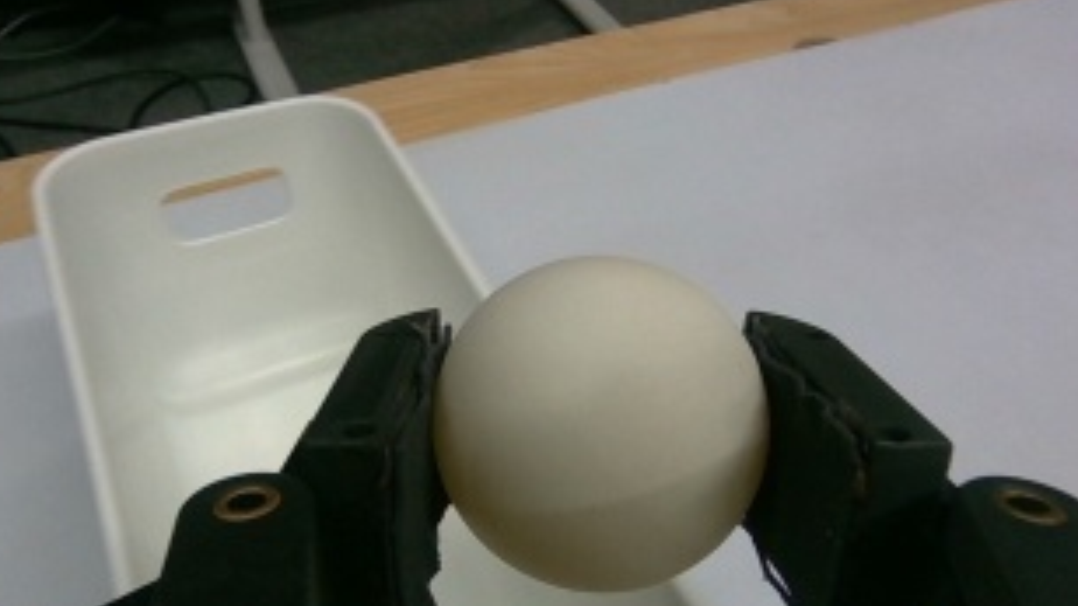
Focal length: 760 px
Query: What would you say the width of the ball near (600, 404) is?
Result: 4.0 cm.
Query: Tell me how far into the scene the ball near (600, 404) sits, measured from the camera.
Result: 8.4 cm.
